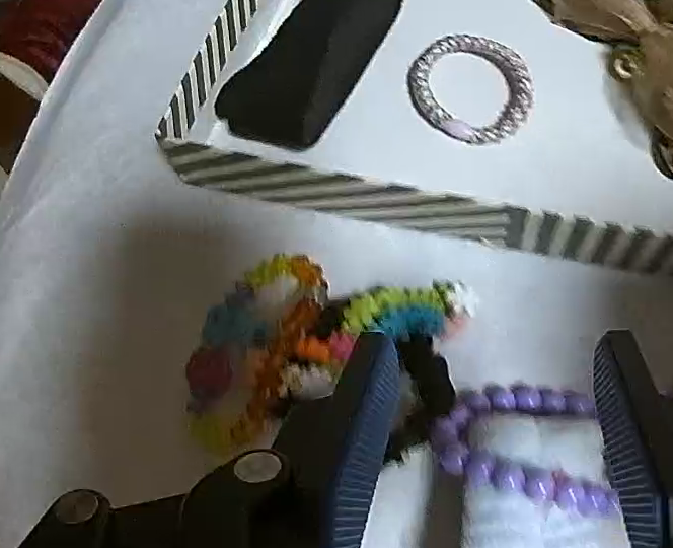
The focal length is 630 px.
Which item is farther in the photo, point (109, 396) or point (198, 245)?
point (198, 245)

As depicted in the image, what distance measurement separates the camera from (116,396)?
245 millimetres

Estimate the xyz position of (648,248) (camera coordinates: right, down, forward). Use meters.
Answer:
(0.111, -0.008, 0.203)

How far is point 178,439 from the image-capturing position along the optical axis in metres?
0.233

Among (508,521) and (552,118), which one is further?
(552,118)

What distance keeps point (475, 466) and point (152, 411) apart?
0.130 m

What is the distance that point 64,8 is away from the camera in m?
0.856

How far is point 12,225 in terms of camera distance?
292 millimetres

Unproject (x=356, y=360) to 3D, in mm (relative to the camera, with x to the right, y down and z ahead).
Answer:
(3, 16, 115)

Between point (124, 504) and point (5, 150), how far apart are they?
767 mm

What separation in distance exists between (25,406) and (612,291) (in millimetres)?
254

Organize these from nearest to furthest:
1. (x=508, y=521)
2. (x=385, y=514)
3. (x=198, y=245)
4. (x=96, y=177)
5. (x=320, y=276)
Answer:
(x=508, y=521)
(x=385, y=514)
(x=320, y=276)
(x=198, y=245)
(x=96, y=177)

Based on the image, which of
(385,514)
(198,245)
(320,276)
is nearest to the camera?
(385,514)

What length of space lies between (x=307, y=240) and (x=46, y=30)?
81.0 cm

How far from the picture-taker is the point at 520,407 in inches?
8.20

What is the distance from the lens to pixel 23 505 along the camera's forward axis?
23.3 centimetres

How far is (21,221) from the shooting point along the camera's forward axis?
0.290m

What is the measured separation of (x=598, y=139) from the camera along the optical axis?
0.252 meters

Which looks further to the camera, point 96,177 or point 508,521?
point 96,177

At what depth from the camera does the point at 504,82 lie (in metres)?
0.272

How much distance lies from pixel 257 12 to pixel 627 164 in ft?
0.640

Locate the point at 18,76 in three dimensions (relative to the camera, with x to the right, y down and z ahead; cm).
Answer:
(-49.4, -26.5, 81.8)

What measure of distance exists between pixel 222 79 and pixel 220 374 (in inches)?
5.35
